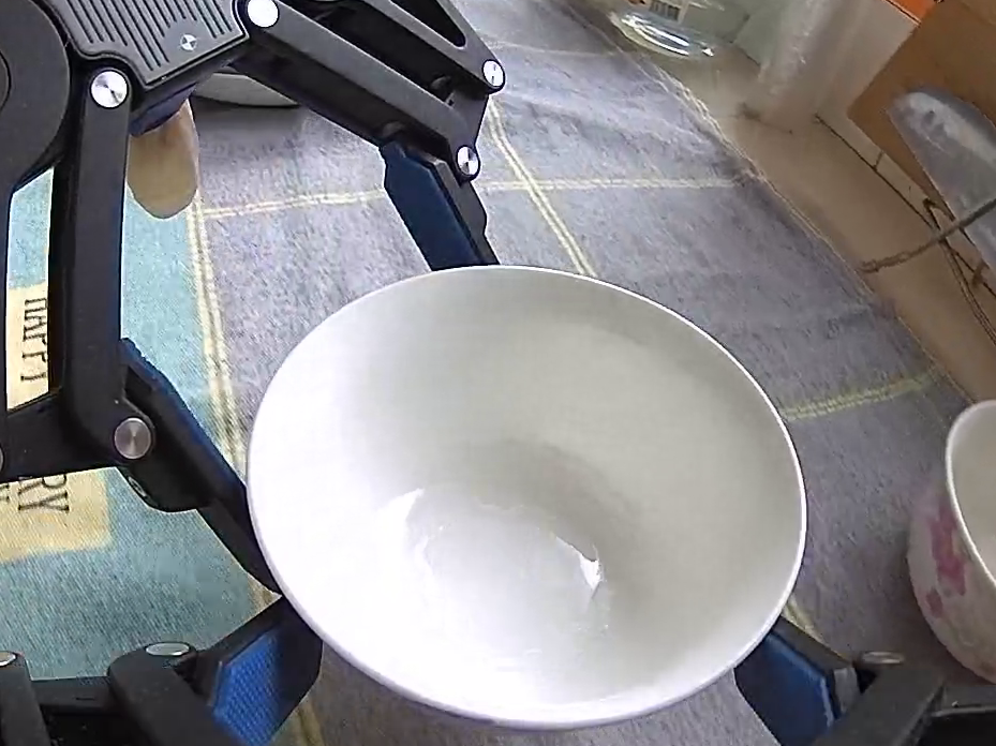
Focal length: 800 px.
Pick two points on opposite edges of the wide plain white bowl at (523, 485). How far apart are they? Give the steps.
Real span ≈ 10.0 cm
Opposite edges: (251, 434), (801, 561)
Apparent span = √((801 - 251)² + (561 - 434)²) = 564 px
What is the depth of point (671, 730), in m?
0.216
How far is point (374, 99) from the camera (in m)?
0.166
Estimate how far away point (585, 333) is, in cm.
17.5
